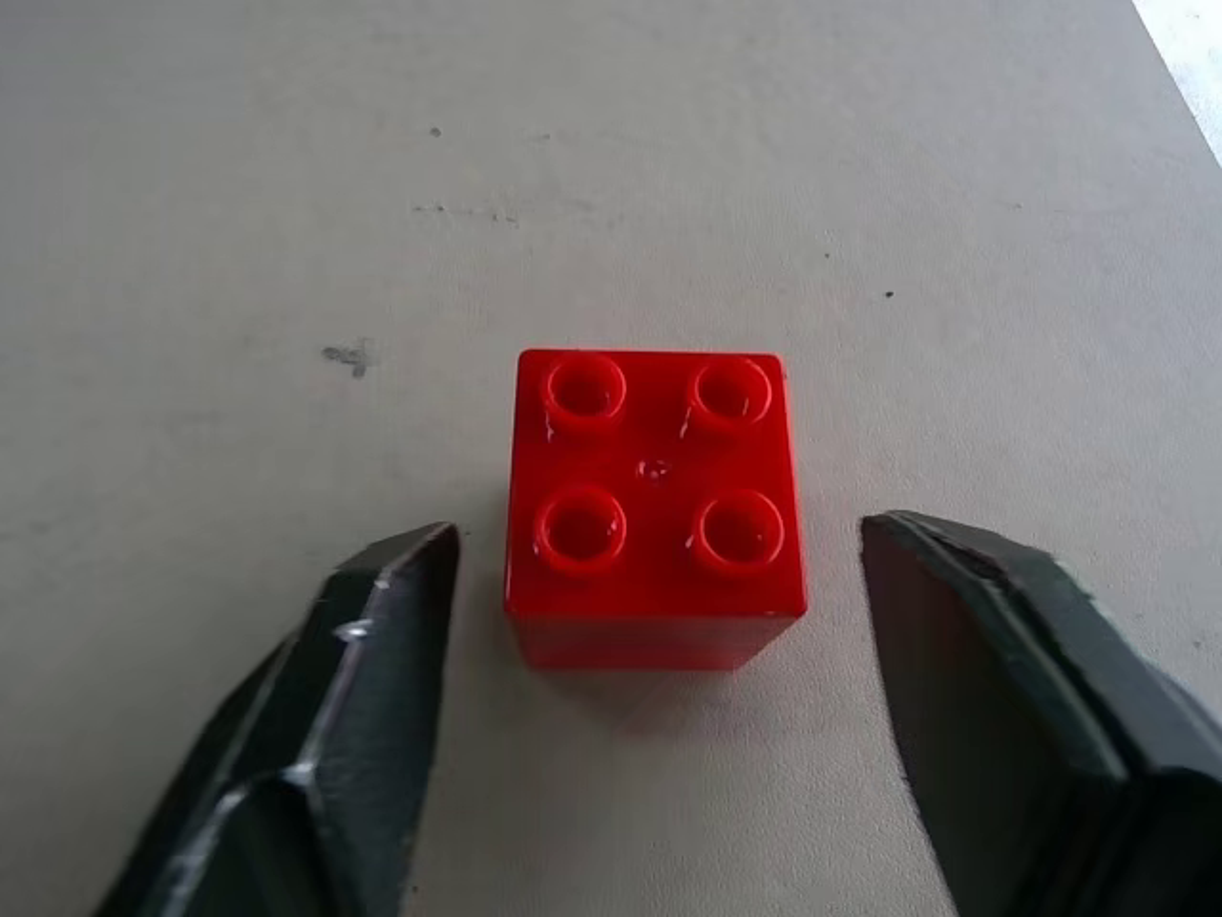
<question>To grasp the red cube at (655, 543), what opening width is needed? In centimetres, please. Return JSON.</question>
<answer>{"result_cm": 3.1}</answer>
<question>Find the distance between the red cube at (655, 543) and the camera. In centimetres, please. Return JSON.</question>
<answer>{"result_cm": 7.8}</answer>
